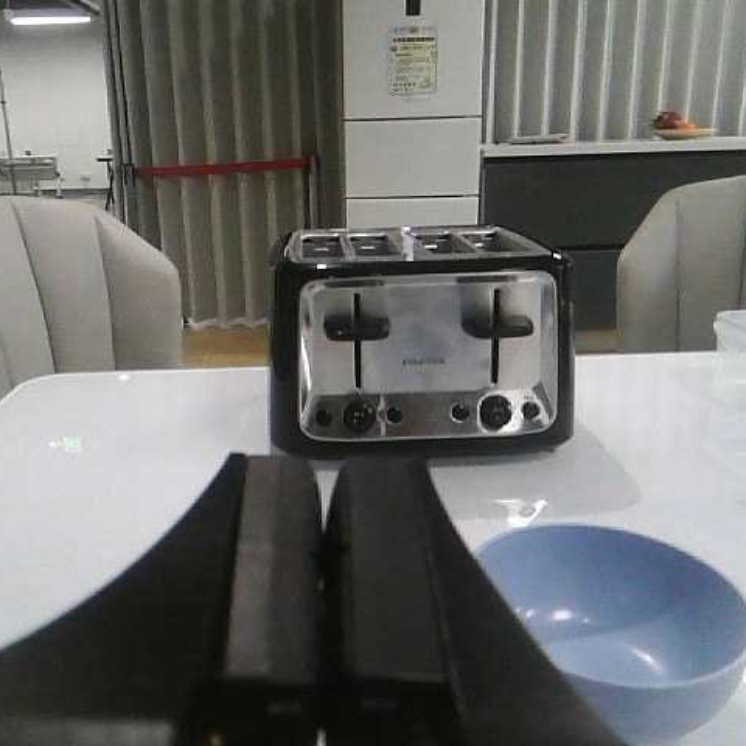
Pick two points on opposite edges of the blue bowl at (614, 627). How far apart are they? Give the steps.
Real size ≈ 12.9 cm
Edges: (555, 524), (719, 709)
Size in the image = √((719 - 555)² + (709 - 524)²) = 247 px
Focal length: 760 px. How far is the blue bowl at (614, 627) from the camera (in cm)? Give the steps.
Distance from the camera = focal length · real size / size in the image = 760 · 12.9 / 247 = 39.7 cm
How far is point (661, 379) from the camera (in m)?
0.855
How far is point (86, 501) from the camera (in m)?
0.609
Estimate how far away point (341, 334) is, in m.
0.617
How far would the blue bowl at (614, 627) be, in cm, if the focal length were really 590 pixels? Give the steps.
Distance from the camera = focal length · real size / size in the image = 590 · 12.9 / 247 = 30.8 cm
